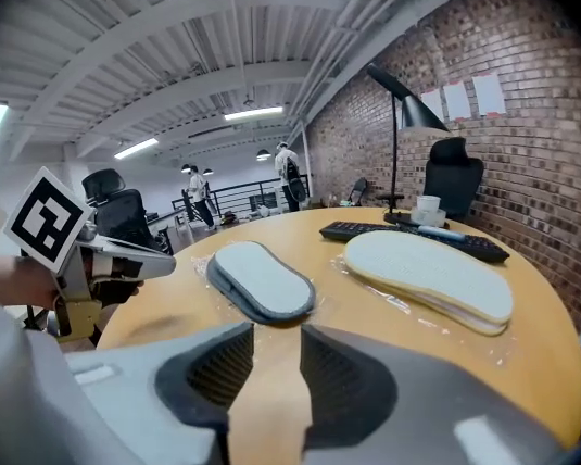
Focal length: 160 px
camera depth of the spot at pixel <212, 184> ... 4.77 meters.
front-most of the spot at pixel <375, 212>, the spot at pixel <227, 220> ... The spot at pixel <375, 212>.
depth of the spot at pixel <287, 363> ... 0.14 meters.
